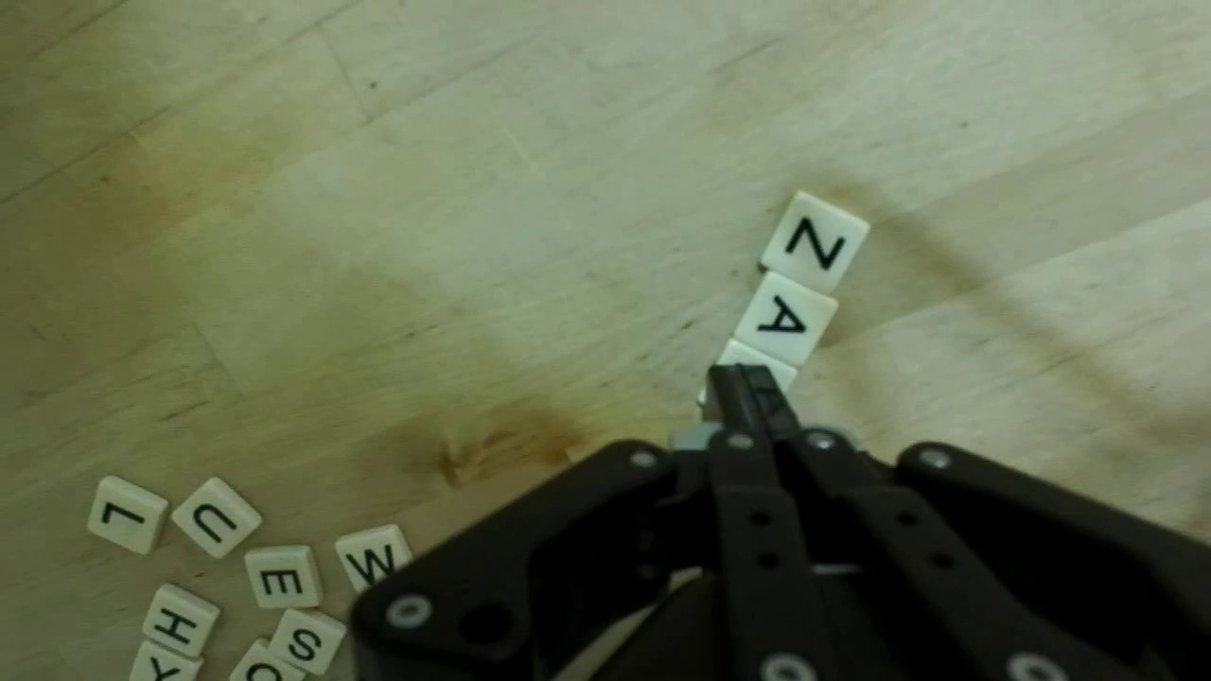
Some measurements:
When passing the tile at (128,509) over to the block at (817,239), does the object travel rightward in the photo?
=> Yes
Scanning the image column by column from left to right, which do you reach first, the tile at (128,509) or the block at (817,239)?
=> The tile
